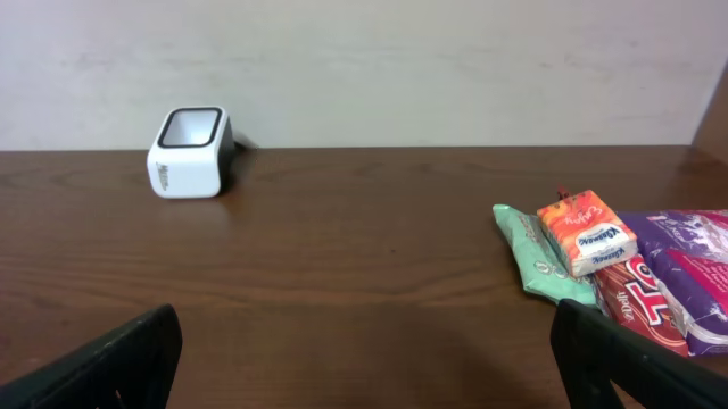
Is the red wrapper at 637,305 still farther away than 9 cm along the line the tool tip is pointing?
yes
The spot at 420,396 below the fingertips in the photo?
yes
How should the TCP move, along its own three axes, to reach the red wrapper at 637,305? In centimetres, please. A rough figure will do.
right: 21, down: 12 and forward: 15
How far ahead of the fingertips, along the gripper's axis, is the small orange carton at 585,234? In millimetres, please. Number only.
203
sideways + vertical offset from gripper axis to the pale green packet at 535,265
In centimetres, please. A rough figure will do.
right: 15 and down: 11
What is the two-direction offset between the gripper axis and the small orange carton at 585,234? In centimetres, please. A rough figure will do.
right: 19 and down: 8
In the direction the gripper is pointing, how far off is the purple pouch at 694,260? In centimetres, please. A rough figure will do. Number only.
17
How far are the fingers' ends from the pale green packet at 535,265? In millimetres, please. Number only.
273
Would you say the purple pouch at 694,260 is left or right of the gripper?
right
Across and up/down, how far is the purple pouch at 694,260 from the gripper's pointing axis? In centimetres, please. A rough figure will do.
right: 26 and down: 9
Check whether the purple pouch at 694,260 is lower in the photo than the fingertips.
no
